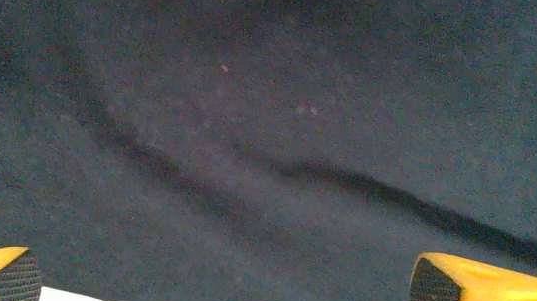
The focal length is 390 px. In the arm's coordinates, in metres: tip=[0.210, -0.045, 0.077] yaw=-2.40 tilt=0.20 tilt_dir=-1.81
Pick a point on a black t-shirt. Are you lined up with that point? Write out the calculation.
Black t-shirt: pixel (238, 84)
Going straight down, the gripper lands at: (195, 153)
Gap right in the image ~ 0.018 m
Gap up in the image ~ 0.028 m
Image right, in the arm's axes = (cos(yaw), sin(yaw)) = (cos(-2.40), sin(-2.40)) = (-0.737, -0.675)
Image up, in the arm's axes = (-sin(yaw), cos(yaw)) = (0.675, -0.737)
Move = gap right * image right + gap up * image up = 0.018 * (-0.737, -0.675) + 0.028 * (0.675, -0.737) = (0.006, -0.033) m
Target = tip + move = (0.210, -0.045) + (0.006, -0.033) = (0.216, -0.078) m
Distance to move = sqrt(0.006**2 + (-0.033)**2) = 0.034 m
Lined up (within 0.02 m)? 0.034 >= 0.02, so no
